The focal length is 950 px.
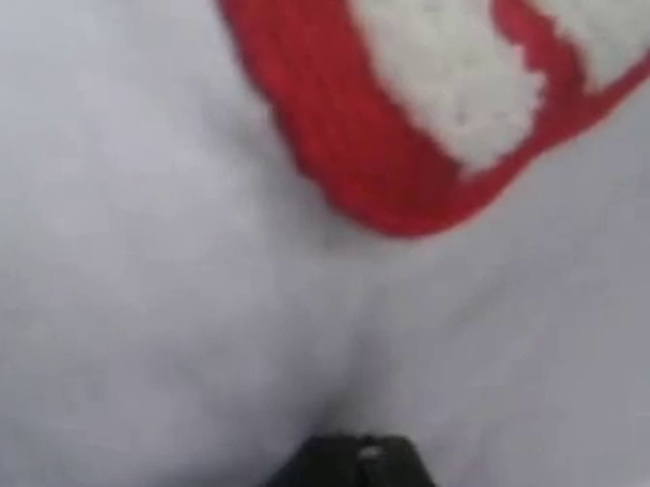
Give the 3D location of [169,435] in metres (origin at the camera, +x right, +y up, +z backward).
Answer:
(-0.017, -0.021, -0.105)

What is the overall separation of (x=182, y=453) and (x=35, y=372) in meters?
0.02

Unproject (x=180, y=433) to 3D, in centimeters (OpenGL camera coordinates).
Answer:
(-1.6, -2.1, -10.6)

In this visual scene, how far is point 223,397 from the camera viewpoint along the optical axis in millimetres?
108

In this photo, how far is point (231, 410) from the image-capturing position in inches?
4.31

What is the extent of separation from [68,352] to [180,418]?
0.62 inches

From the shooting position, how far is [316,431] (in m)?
0.12

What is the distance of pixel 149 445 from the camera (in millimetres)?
103

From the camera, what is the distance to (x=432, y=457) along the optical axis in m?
0.14

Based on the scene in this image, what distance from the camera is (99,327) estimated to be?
97 millimetres

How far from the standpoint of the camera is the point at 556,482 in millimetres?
154

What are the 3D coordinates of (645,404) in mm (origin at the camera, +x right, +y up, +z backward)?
(55, -28, -163)

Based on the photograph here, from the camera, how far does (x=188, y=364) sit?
0.10 meters

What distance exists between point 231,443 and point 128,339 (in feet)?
0.07

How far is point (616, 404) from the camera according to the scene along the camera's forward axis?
15.9 centimetres
